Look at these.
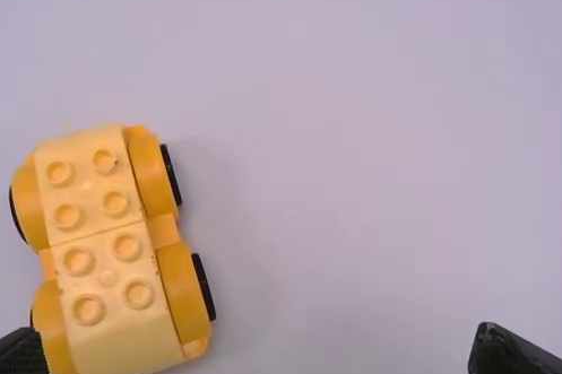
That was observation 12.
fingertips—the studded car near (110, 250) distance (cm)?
Roughly 7.2 centimetres
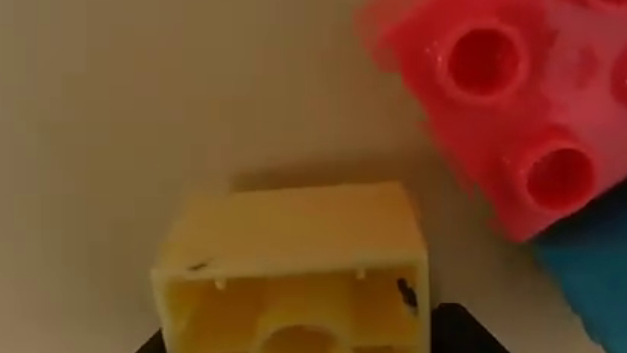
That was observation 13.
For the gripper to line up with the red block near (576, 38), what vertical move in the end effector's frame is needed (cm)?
Up 5.4 centimetres
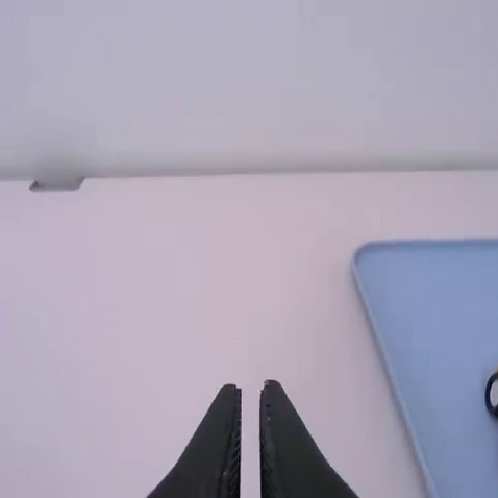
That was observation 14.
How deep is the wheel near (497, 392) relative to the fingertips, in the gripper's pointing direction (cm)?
Roughly 12.6 centimetres
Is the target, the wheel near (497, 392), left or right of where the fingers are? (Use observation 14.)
Right
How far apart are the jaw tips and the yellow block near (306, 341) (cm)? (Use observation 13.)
Roughly 2.1 centimetres
